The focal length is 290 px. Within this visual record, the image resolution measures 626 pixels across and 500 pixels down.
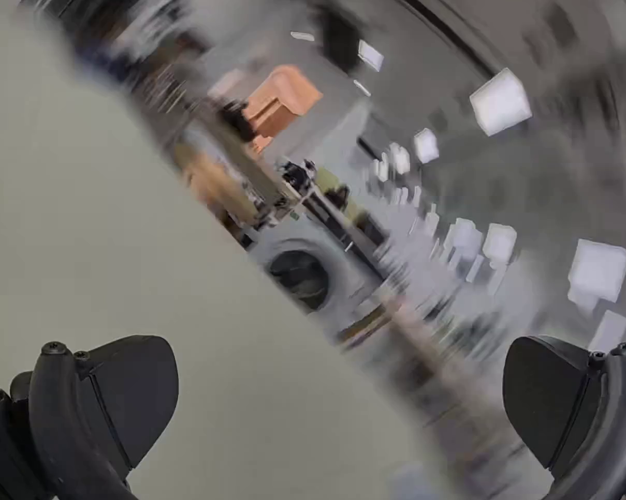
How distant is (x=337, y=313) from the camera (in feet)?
4.919

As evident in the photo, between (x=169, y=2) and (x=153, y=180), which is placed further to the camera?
(x=169, y=2)

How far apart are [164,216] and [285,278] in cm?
97.7

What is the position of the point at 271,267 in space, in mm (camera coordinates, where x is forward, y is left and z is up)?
(1507, 215, -90)

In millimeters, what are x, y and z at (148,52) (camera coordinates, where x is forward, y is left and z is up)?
(2747, 2160, 2338)

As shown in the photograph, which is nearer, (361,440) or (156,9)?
(361,440)

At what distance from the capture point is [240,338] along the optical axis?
56.3 centimetres

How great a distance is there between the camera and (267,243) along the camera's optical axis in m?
1.463

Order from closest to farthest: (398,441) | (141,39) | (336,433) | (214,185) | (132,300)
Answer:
(132,300) < (336,433) < (398,441) < (214,185) < (141,39)

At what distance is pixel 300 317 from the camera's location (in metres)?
0.978

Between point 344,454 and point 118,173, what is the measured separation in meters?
0.754

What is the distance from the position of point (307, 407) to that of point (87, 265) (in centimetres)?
50.7

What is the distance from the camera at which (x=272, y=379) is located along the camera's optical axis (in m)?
0.561

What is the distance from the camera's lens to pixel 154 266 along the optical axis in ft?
1.478

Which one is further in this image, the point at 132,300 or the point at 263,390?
the point at 263,390

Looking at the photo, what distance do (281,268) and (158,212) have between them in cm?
96.6

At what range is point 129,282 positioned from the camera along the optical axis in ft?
1.219

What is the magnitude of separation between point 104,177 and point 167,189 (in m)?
0.241

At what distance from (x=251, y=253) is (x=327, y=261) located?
1.259ft

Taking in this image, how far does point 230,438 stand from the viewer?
349 mm

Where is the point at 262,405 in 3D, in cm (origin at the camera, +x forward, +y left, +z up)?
(47.1, 9.1, -27.3)

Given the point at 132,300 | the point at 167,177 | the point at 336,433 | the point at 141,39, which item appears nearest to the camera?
the point at 132,300

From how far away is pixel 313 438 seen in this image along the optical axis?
52.4cm
